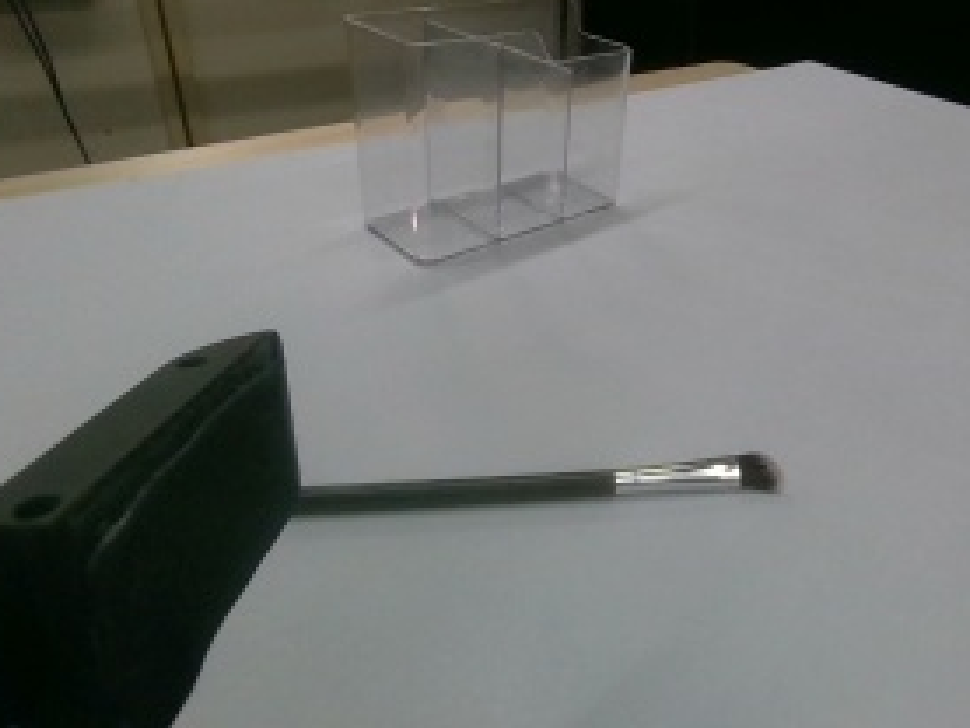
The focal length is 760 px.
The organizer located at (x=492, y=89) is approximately 130 millimetres in width.
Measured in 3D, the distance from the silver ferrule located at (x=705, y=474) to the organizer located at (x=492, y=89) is 187 millimetres.
